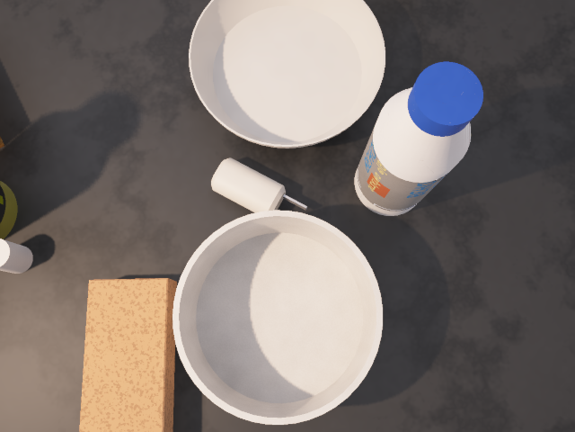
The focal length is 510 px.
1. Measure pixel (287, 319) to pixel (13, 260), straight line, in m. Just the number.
0.178
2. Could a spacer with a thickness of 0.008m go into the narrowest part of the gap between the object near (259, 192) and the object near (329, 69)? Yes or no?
yes
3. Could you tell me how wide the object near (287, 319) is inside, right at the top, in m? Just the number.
0.111
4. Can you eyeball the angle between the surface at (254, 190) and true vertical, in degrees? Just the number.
88
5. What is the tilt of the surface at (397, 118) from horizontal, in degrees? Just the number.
68
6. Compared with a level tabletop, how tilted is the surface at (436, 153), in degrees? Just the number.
68
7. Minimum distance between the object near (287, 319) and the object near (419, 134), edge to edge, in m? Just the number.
0.036
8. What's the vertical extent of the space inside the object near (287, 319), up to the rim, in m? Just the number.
0.047
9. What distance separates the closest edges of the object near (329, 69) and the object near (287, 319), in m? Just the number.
0.046
